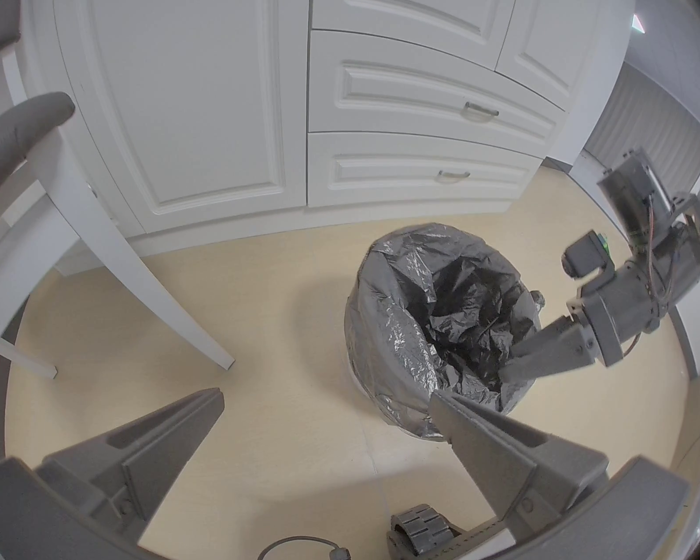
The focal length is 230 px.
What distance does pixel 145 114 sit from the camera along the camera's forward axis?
232mm

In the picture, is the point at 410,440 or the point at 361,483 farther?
the point at 410,440

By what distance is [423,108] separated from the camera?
0.400m

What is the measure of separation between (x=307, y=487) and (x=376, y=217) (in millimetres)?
643

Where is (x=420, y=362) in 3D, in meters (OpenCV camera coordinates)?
(0.061, 0.070, 0.186)

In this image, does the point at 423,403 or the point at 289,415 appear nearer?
the point at 423,403

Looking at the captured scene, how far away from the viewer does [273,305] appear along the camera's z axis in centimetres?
46.3

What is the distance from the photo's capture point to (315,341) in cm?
43.3

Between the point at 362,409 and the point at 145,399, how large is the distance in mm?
414

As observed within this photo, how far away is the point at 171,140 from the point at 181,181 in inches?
3.49

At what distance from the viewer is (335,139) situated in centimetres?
41.0

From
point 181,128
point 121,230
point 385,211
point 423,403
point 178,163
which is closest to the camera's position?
point 423,403

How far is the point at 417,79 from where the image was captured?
34.3 centimetres

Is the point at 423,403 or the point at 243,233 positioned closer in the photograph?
the point at 423,403

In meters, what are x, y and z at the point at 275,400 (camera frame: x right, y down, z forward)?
(-0.127, 0.213, 0.358)

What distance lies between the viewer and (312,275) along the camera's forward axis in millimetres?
521

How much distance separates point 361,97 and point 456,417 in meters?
0.476

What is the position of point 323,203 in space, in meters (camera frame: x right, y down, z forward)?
(-0.062, -0.185, 0.533)

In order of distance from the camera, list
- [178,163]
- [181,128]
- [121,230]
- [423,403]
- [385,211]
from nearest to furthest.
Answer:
[423,403]
[181,128]
[178,163]
[121,230]
[385,211]

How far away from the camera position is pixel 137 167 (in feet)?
0.960

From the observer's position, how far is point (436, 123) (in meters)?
0.435

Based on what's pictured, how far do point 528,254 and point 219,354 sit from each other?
3.131ft

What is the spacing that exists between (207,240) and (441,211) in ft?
2.288
